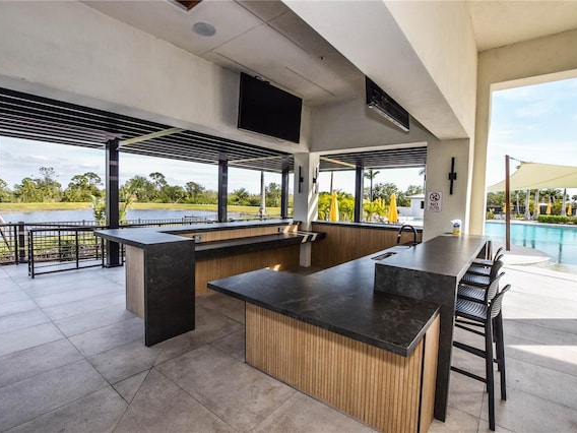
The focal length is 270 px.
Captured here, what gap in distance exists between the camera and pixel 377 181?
22748 mm

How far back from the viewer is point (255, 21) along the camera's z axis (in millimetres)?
2758

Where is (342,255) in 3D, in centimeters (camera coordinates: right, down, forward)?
(118, 86, 596)

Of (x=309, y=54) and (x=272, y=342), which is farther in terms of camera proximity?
(x=309, y=54)

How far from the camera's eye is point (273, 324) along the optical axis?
208 centimetres

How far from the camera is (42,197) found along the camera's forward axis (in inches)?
419

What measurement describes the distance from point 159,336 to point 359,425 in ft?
6.56

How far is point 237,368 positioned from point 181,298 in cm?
101

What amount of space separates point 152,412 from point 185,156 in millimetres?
6154

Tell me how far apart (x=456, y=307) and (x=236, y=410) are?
5.65 ft

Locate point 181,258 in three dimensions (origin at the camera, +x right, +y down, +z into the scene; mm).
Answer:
(-1147, 450, 2837)

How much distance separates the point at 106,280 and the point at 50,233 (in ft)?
8.84

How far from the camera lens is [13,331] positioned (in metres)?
2.80

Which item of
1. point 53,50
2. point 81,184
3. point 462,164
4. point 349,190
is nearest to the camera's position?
point 53,50

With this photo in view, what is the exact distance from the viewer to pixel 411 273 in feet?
5.99

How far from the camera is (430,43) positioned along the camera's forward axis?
197 centimetres

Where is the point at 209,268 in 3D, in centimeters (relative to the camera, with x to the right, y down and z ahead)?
(-129, 85, 434)

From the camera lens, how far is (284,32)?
2970 millimetres

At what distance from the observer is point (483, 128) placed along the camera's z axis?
454 centimetres

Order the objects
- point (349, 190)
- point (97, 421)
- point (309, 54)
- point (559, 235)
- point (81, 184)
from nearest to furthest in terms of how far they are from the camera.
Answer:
point (97, 421), point (309, 54), point (81, 184), point (559, 235), point (349, 190)

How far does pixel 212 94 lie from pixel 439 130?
3.20 meters

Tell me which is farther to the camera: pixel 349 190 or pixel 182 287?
pixel 349 190
